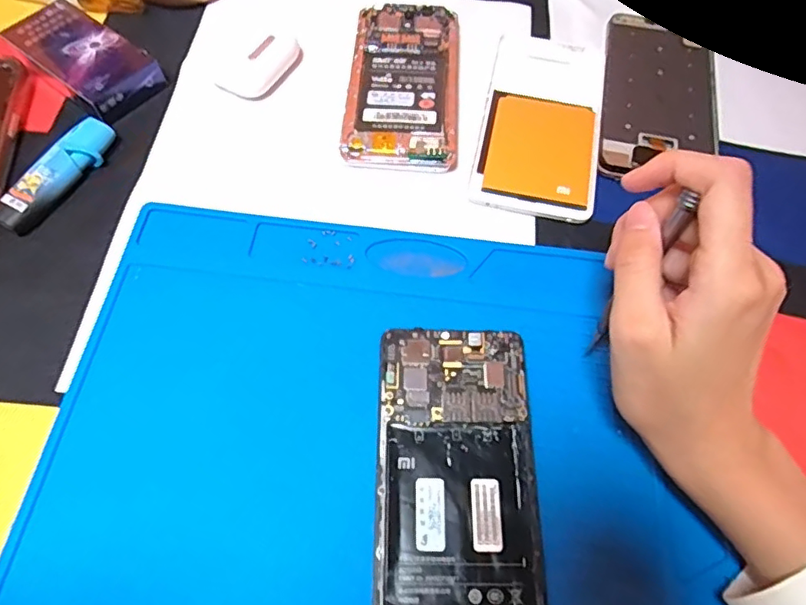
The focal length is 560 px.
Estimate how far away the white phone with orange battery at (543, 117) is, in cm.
37.0
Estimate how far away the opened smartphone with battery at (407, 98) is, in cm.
37.3
